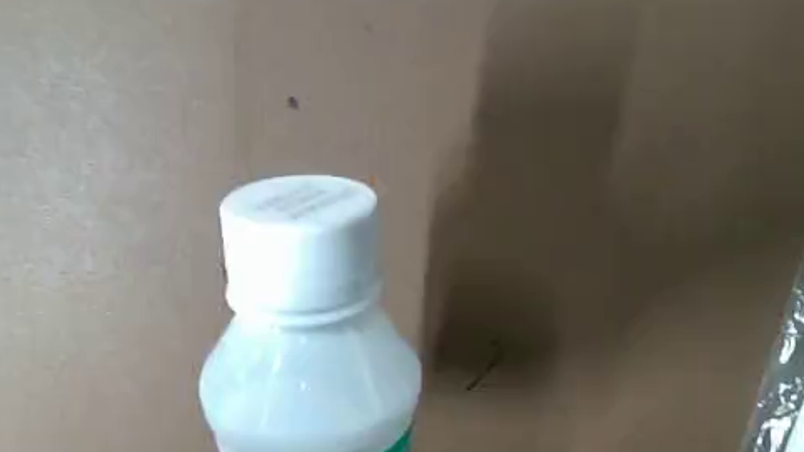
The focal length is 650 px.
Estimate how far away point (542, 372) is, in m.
0.20
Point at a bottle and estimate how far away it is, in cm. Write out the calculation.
Location: (309, 377)
Edges: (204, 408), (410, 424)
Span in pixels = √((410 − 204)² + (424 − 408)²) = 207 px
Physical span ≈ 3.8 cm
Distance from the camera = focal length × physical span ÷ span in pixels = 650 × 3.8 ÷ 207 = 11.9 cm
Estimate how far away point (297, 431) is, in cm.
11.1
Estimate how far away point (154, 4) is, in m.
0.17
